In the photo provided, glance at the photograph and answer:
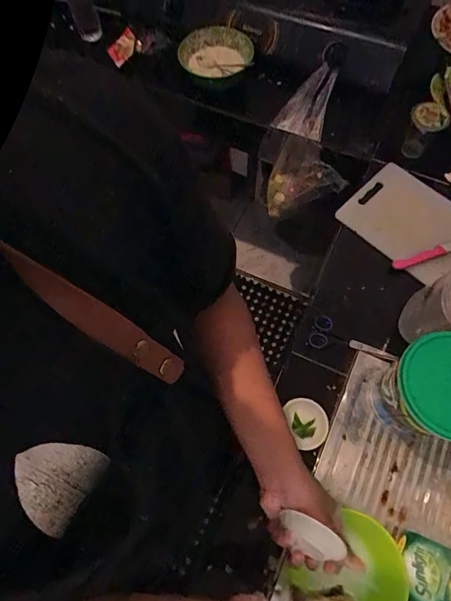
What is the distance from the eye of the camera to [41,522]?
23.3 centimetres

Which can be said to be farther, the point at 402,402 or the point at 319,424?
the point at 319,424

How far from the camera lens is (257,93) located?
3.435ft

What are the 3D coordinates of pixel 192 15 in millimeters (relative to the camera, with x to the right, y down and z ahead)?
(-93, -792, 1069)

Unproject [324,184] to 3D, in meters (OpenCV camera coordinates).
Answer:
(0.244, -0.286, 0.947)

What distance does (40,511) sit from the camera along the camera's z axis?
9.07 inches

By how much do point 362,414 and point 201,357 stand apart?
345 millimetres

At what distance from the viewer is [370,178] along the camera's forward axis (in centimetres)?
86.4

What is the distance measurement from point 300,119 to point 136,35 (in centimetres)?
56.6

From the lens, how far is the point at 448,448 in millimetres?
584

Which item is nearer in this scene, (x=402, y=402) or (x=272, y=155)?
(x=402, y=402)

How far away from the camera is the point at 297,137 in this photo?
3.072 feet

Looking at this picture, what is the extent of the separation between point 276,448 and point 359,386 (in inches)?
10.53

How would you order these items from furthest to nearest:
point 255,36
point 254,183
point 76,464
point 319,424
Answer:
point 254,183 > point 255,36 > point 319,424 > point 76,464

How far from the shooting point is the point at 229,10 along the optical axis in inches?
39.02

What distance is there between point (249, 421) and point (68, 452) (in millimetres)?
246

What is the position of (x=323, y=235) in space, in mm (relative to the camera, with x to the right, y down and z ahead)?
(280, -187, 1099)

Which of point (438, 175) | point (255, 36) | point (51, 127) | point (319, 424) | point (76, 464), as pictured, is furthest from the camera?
point (255, 36)

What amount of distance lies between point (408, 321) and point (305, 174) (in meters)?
0.465

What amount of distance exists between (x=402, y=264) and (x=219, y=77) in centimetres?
62.5

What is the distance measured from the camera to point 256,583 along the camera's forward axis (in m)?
0.430

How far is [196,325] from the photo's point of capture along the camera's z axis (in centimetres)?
42.7

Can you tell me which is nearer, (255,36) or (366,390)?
(366,390)
